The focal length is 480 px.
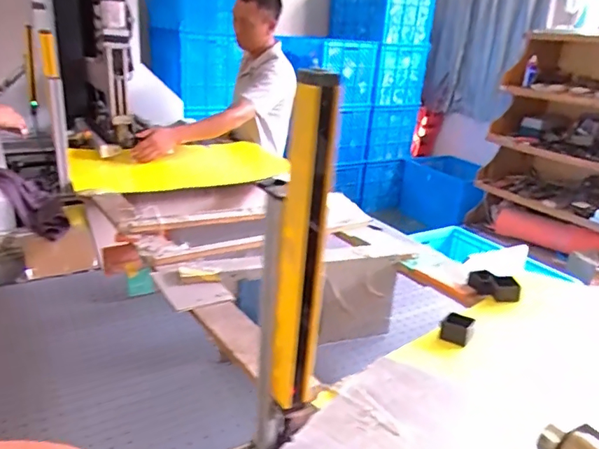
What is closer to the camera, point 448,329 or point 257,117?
point 448,329

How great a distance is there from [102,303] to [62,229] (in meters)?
0.446

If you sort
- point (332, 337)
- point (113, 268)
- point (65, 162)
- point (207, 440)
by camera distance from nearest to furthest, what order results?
point (207, 440), point (332, 337), point (113, 268), point (65, 162)

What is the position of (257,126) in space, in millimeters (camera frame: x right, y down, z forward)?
(-184, -426, 2089)

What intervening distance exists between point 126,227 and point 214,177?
89.6 centimetres

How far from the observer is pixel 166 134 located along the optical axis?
80.44 inches

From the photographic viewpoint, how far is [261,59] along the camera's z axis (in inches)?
83.48

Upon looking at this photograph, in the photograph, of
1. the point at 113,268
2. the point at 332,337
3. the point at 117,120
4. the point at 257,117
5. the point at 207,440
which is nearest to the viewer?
the point at 207,440

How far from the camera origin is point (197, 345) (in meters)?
1.119

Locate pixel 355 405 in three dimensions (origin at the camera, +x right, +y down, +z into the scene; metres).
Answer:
(0.074, 0.238, 0.638)

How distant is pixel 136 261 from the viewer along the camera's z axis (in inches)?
51.13

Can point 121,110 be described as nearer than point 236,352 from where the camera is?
No

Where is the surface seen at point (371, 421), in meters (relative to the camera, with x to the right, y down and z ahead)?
(0.091, 0.249, 0.614)

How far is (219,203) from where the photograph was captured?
166.4 centimetres

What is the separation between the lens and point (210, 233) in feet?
4.250

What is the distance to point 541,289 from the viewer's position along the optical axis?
1.000 m

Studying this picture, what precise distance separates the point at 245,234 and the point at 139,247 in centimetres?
26.8

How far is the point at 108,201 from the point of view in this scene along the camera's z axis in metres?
1.515

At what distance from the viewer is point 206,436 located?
34.80 inches

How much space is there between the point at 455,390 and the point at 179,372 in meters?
0.622

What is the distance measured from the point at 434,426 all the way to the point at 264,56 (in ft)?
6.001

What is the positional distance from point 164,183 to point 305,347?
1.677m

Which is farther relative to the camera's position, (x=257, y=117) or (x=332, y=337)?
(x=257, y=117)
